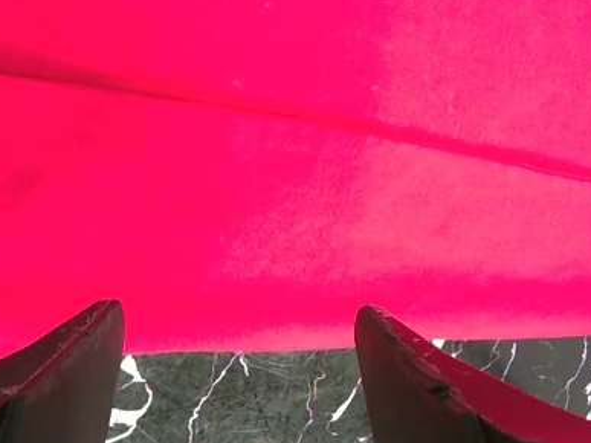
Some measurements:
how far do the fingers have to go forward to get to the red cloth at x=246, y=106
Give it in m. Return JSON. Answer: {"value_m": 0.085}
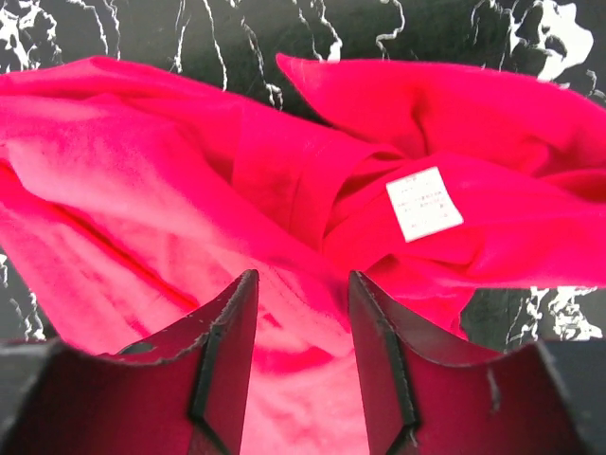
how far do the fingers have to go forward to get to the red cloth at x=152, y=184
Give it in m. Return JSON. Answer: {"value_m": 0.045}
